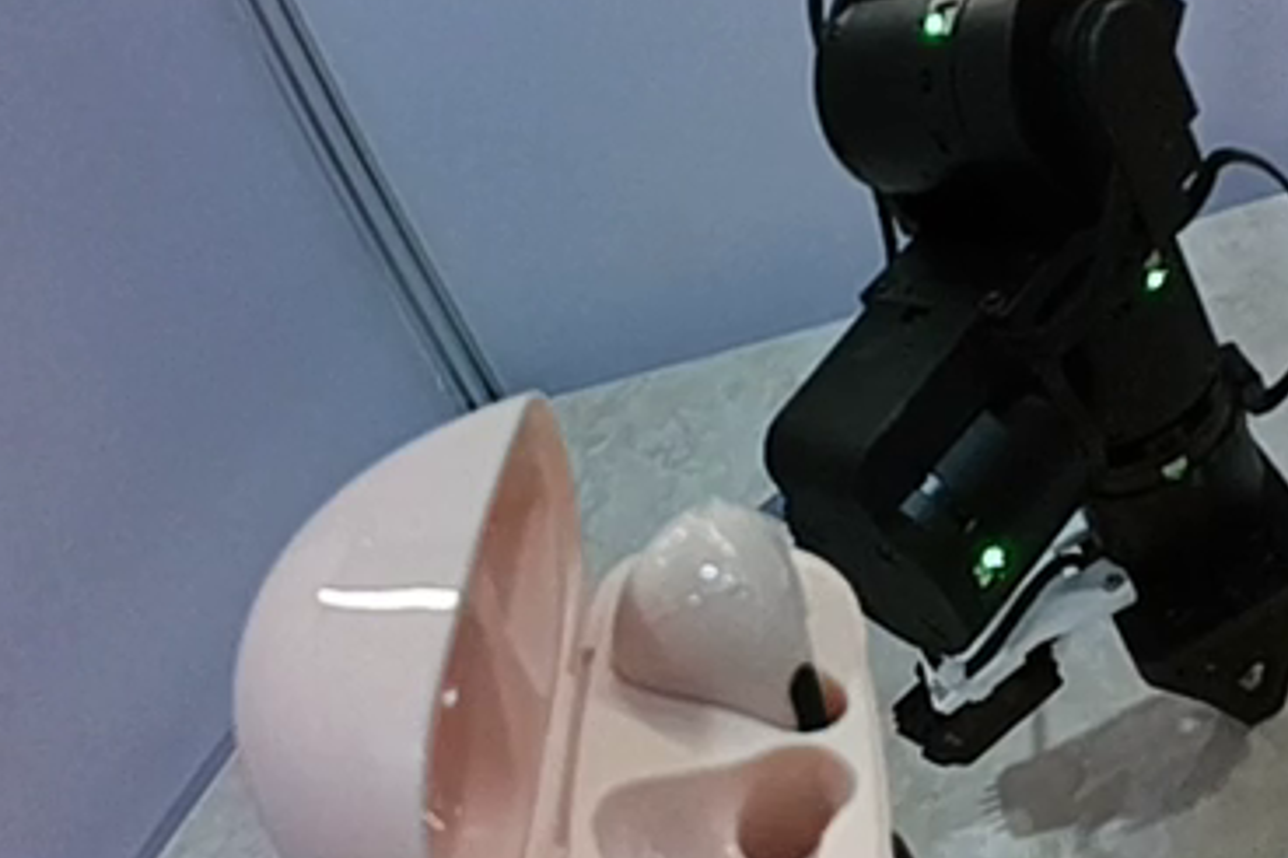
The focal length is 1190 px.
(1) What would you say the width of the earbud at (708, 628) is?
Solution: Just about 1.3 centimetres.
